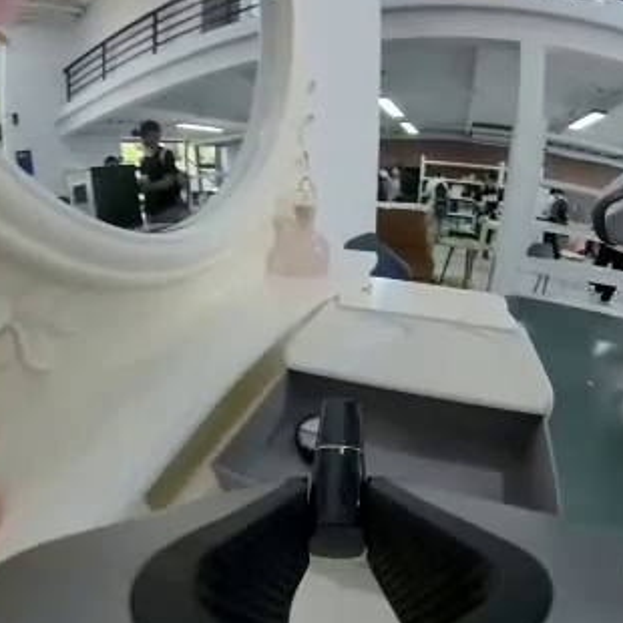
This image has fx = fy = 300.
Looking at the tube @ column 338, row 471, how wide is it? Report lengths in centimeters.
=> 1.9 centimeters
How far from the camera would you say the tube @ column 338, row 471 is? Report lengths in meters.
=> 0.104 meters
